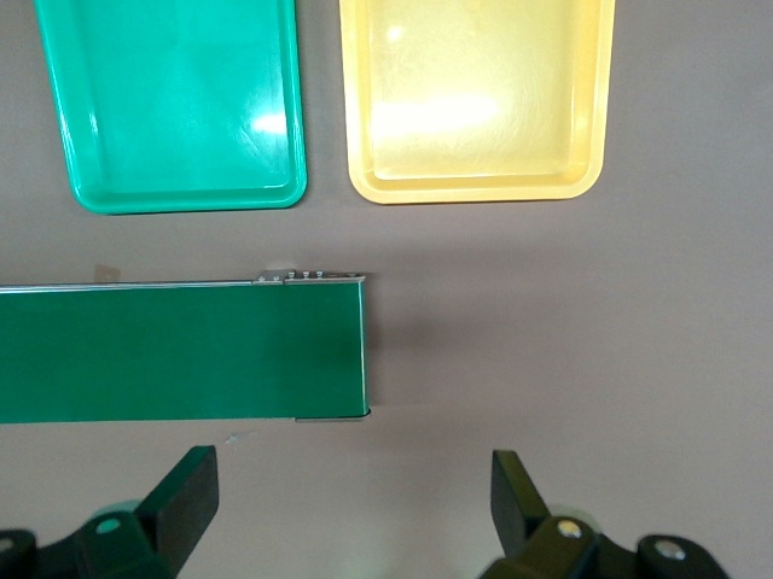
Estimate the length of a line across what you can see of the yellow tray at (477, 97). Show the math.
Actual size ≈ 26.5 cm
Edge pixels: (346, 101), (606, 101)
Size in pixels = 606 − 346 = 260 px
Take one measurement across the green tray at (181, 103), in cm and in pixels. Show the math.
Actual size ≈ 25.3 cm
Edge pixels: (56, 108), (301, 99)
Size in pixels = √((301 − 56)² + (108 − 99)²) = 245 px
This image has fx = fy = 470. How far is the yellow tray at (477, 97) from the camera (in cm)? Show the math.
Distance from the camera = focal length × actual size / size in pixels = 470 × 26.5 / 260 = 47.9 cm
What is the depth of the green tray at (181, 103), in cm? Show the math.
Distance from the camera = focal length × actual size / size in pixels = 470 × 25.3 / 245 = 48.5 cm
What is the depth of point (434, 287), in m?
0.55
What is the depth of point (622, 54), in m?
0.48
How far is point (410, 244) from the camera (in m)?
0.53
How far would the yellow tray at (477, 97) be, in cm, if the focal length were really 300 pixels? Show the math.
Distance from the camera = focal length × actual size / size in pixels = 300 × 26.5 / 260 = 30.6 cm
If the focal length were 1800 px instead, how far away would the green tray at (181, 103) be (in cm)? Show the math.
Distance from the camera = focal length × actual size / size in pixels = 1800 × 25.3 / 245 = 185.9 cm
